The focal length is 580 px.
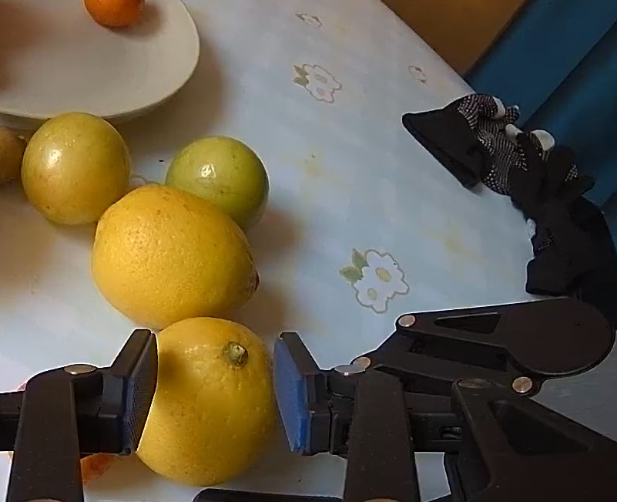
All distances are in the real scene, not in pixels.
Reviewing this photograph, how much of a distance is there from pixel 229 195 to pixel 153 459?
0.387ft

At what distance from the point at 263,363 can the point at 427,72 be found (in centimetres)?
43.6

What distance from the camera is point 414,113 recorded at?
441mm

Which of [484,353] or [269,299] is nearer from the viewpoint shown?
[484,353]

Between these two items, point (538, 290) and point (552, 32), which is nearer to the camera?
point (538, 290)

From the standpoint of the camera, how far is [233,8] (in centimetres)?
42.3

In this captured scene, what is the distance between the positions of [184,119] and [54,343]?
0.527 ft

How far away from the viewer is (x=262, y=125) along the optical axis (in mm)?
347

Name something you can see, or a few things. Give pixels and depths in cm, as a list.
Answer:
- yellow citrus (209, 400): 16.2 cm
- dark glove (517, 173): 45.8 cm
- cream plate (101, 57): 30.4 cm

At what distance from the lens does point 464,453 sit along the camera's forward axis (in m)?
0.090

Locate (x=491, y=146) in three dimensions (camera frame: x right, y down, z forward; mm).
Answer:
(153, -83, 455)

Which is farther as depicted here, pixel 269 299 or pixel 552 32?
pixel 552 32

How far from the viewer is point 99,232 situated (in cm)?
20.2

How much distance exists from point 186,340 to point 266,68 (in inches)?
10.73

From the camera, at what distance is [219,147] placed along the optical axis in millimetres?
248

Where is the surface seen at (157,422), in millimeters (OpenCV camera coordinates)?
(-43, 51, 160)

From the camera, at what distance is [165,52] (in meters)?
0.326

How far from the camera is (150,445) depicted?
16.3 centimetres
